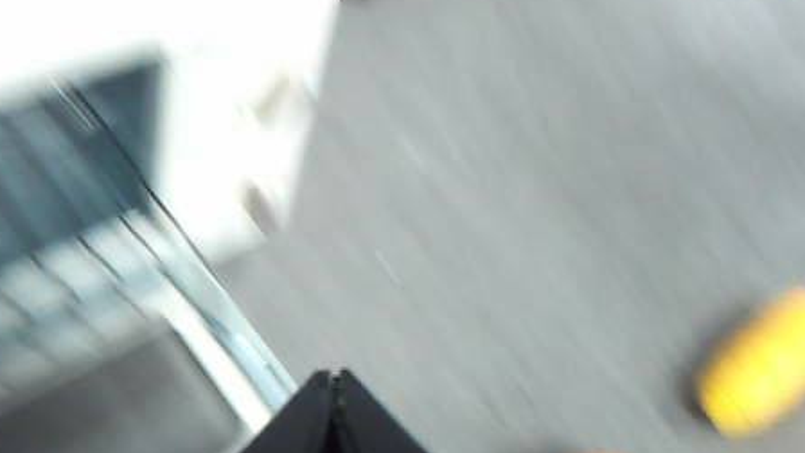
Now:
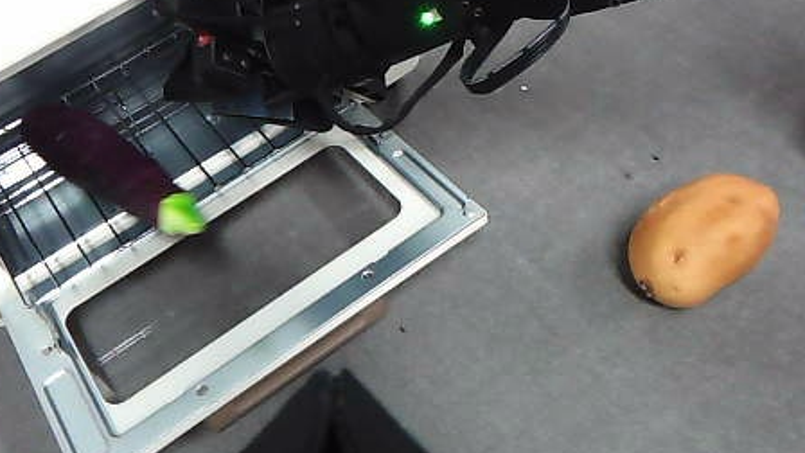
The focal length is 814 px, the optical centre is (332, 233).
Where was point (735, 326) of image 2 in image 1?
out of view
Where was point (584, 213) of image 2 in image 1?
out of view
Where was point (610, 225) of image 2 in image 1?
out of view
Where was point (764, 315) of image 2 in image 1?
out of view
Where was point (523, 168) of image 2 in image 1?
[383, 380]
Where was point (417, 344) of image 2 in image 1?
out of view
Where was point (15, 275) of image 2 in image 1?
out of view
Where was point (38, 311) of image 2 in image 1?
out of view
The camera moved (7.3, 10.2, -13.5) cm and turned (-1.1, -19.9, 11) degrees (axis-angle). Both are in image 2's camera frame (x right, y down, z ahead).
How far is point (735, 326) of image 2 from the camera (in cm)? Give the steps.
Match in image 1: out of view, so can't triangulate
Depth ≈ 48.2 cm
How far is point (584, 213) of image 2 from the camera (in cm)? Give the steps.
Match in image 1: out of view, so can't triangulate
Depth ≈ 54.9 cm
